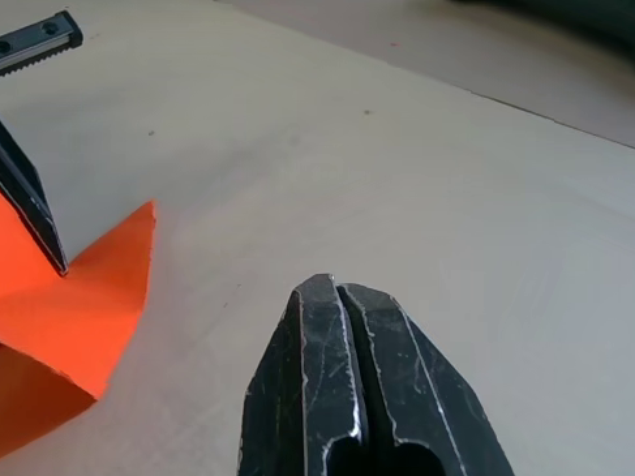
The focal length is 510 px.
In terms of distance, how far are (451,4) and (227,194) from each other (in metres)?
0.252

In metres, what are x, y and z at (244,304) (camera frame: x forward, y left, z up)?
(0.194, 0.028, -0.025)

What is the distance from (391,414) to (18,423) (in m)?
0.152

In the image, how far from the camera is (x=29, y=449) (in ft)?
0.518

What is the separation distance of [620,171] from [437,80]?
11.3cm

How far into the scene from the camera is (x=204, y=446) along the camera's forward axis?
0.518 ft

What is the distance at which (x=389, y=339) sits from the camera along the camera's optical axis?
0.238 feet

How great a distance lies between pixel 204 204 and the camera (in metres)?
0.233

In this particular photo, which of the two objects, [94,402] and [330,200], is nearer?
[94,402]

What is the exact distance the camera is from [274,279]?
20.1cm

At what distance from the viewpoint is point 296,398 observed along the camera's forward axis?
0.206ft

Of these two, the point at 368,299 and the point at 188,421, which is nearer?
the point at 368,299

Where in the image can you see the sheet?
(44,296)

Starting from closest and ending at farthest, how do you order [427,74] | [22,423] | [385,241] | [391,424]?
[391,424] → [22,423] → [385,241] → [427,74]

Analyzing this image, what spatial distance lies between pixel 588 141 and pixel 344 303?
0.738 ft

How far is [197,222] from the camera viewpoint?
22.5 centimetres

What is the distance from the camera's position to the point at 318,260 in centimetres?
20.8

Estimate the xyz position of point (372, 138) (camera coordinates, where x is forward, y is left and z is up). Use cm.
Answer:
(26.3, -2.8, 5.1)
